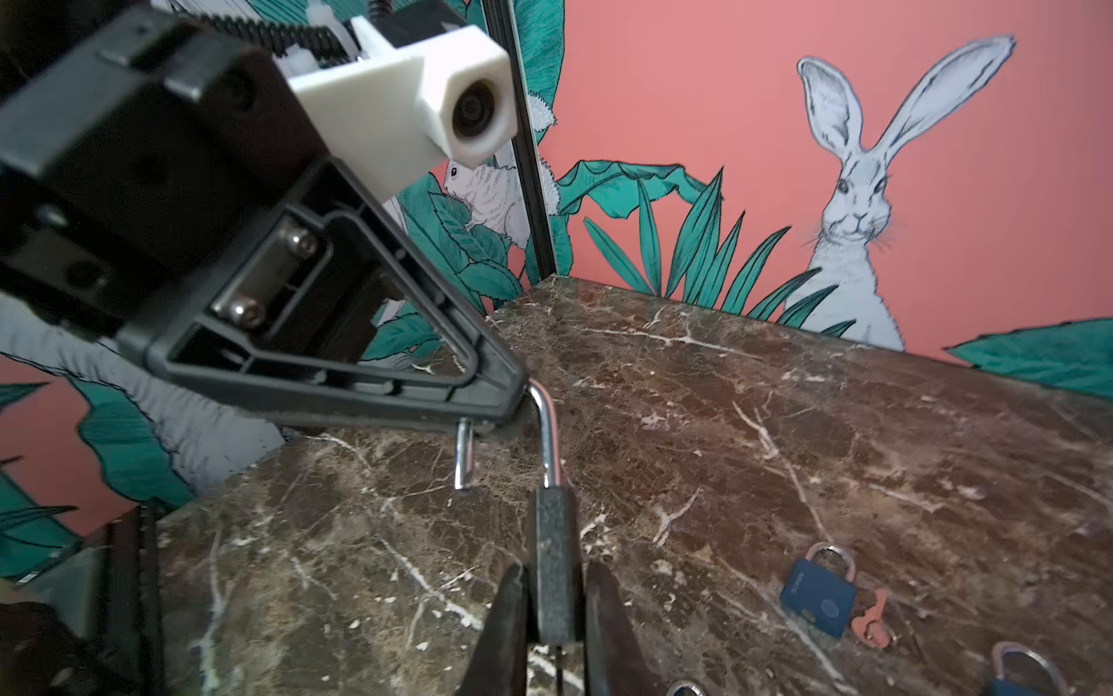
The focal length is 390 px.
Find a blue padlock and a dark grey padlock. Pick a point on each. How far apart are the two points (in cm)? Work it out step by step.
Blue padlock: pixel (817, 593), depth ≈ 27.3 cm
Dark grey padlock: pixel (554, 523), depth ≈ 8.8 cm
Difference across the image ≈ 21.9 cm
Depth difference = 27.3 − 8.8 = 18.5 cm
Straight-line distance = √(difference across the image² + depth difference²) = √(21.9² + 18.5²) = 28.7 cm
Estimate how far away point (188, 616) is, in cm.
36.8
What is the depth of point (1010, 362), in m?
0.42
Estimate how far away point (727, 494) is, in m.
0.36
